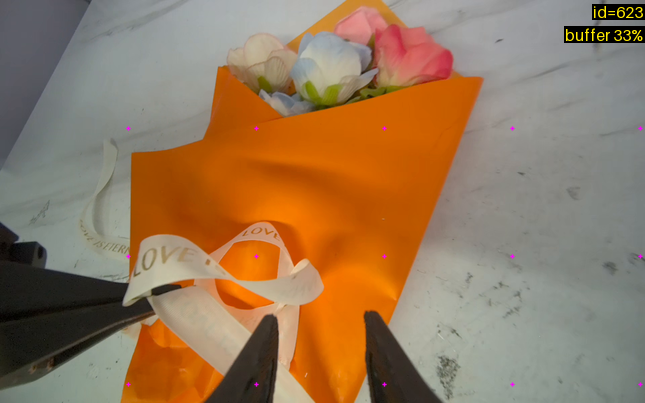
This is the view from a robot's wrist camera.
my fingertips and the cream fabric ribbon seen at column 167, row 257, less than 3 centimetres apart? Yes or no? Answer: no
